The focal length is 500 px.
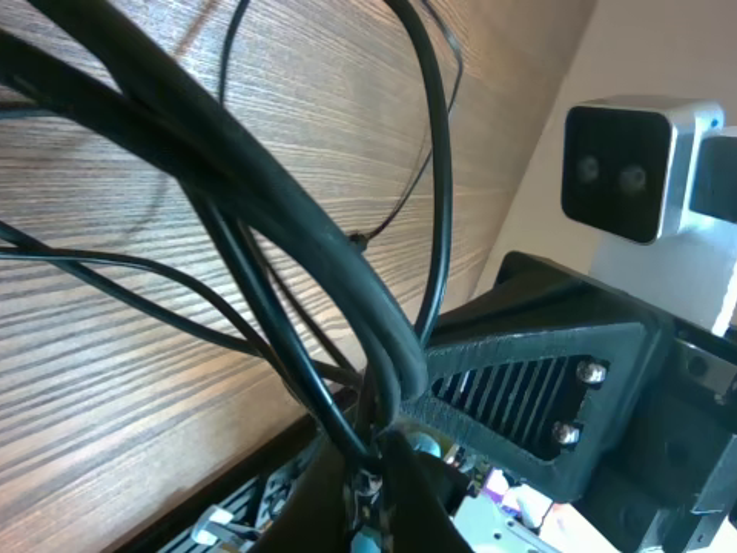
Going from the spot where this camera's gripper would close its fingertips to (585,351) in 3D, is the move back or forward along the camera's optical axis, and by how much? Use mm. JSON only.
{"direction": "forward", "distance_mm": 47}

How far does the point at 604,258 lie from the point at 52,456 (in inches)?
10.27

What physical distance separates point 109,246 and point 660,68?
81.1 cm

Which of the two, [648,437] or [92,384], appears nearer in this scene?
[648,437]

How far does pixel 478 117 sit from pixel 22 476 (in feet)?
1.603

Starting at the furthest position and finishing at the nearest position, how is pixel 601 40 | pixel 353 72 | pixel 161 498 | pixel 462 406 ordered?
pixel 601 40 > pixel 161 498 > pixel 353 72 > pixel 462 406

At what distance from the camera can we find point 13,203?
171 millimetres

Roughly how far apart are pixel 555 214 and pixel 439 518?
2.782 ft

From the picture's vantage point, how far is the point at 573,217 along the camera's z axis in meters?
0.179

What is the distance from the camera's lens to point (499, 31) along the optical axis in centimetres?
47.6

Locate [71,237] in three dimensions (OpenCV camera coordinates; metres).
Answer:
(-0.116, -0.015, 0.194)

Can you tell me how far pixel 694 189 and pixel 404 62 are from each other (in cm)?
25.1

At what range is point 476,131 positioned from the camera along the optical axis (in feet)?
1.799

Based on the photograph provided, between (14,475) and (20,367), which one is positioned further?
(14,475)

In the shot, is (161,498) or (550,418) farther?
(161,498)

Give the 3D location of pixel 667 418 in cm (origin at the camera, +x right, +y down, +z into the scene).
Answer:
(9.1, 4.3, 14.9)

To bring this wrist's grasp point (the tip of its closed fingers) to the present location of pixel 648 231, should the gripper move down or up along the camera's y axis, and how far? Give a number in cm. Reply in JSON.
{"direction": "up", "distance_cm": 4.8}

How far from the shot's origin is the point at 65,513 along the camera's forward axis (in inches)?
10.23

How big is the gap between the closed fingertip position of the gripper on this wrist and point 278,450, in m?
0.368

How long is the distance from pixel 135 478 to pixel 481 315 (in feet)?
0.839

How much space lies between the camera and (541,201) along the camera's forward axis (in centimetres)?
84.9

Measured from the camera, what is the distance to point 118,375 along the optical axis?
0.250 m

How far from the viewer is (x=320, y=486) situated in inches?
2.70

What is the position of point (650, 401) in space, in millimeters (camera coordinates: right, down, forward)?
(88, 39, 153)

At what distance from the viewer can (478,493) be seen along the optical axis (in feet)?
1.400

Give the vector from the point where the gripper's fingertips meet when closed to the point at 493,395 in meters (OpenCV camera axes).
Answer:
(0.037, 0.001, 0.050)

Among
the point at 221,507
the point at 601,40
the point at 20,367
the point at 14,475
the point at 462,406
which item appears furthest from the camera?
the point at 601,40
